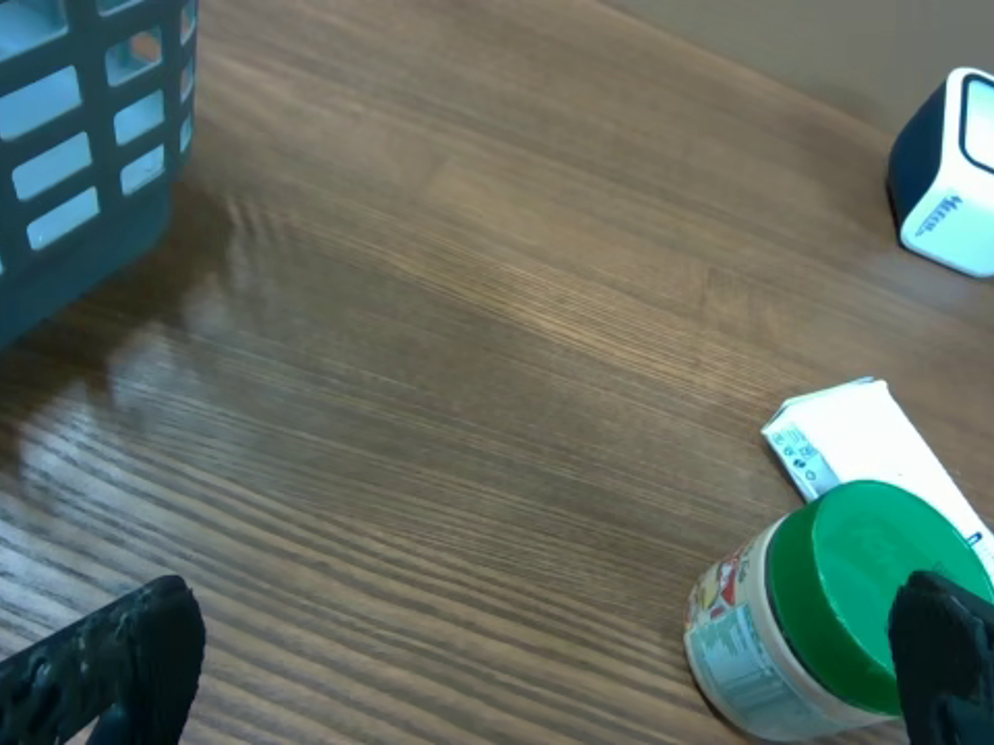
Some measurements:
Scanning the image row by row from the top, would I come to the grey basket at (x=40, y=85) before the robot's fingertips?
yes
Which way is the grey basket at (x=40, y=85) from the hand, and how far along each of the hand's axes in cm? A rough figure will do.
left: 13 cm, up: 6 cm, forward: 12 cm
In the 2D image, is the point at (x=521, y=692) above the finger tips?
no
